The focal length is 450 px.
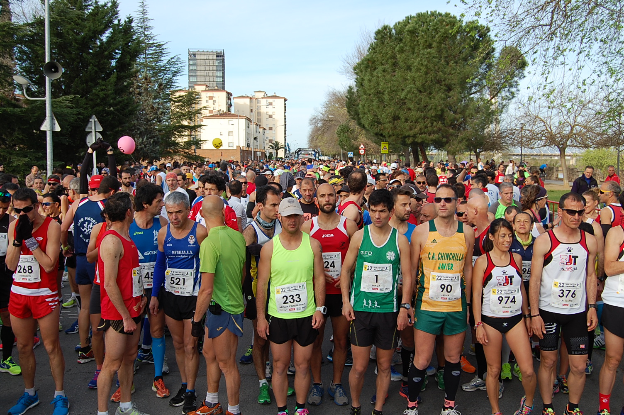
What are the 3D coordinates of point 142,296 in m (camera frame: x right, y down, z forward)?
(-1.58, 0.83, 4.24)

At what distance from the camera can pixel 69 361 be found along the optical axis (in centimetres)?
531

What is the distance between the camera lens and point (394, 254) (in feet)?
13.2

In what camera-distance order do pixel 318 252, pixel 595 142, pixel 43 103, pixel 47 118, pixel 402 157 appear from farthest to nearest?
pixel 402 157
pixel 595 142
pixel 43 103
pixel 47 118
pixel 318 252

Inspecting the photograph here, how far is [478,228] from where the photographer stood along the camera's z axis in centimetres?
535

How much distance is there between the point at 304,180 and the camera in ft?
19.9

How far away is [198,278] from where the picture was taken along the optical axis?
4418 mm

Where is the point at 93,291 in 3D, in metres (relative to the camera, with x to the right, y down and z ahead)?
(-2.21, 0.85, 4.59)

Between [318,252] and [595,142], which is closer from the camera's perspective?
[318,252]

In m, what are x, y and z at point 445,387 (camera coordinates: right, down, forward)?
(1.21, 1.64, 4.13)

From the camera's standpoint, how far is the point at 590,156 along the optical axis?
3125 cm

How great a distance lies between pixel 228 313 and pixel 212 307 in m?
0.15

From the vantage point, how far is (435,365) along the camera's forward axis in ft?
17.5

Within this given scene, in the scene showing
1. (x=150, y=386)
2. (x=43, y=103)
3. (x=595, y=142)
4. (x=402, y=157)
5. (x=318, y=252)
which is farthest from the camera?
(x=402, y=157)

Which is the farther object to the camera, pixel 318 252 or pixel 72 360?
pixel 72 360

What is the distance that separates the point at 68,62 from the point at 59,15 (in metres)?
2.59

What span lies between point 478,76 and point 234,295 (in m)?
31.3

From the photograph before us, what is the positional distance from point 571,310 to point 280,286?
2.66 m

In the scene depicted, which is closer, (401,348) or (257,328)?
(257,328)

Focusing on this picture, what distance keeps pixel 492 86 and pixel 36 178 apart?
414 inches

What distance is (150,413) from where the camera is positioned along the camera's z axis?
166 inches

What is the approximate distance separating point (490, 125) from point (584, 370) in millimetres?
35710

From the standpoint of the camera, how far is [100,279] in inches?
159
